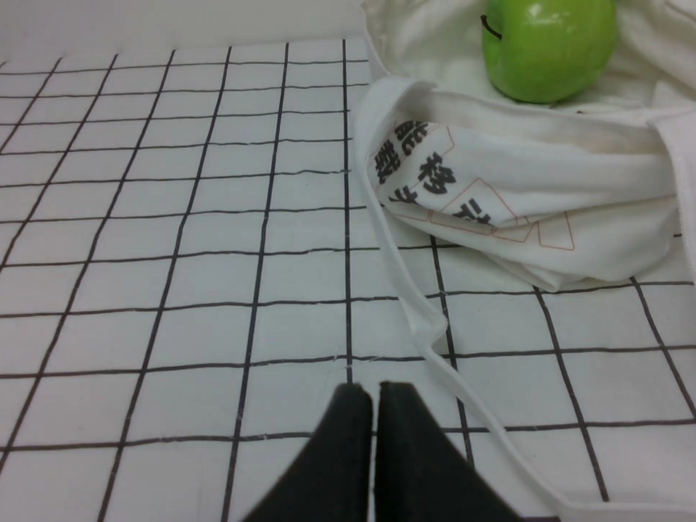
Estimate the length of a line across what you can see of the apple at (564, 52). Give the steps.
Real span ≈ 6.9 cm
Edge pixels: (482, 52), (612, 52)
Span in pixels = 612 - 482 = 130 px
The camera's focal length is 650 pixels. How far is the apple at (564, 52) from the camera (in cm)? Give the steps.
Depth = focal length × real span / span in pixels = 650 × 6.9 / 130 = 34.5 cm
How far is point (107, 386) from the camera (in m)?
0.288
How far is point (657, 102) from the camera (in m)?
0.370
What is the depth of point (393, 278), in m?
0.325
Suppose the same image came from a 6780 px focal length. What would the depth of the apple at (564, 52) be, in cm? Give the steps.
Depth = focal length × real span / span in pixels = 6780 × 6.9 / 130 = 359.9 cm
